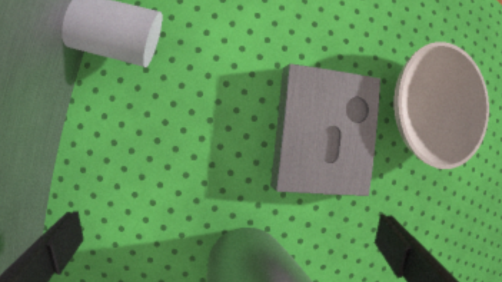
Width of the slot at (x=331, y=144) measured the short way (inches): 0.5
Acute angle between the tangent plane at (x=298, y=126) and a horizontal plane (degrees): 0
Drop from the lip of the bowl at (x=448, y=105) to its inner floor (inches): 1.1
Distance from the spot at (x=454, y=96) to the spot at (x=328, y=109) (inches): 4.6
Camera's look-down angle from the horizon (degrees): 81
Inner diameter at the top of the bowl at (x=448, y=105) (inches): 3.3
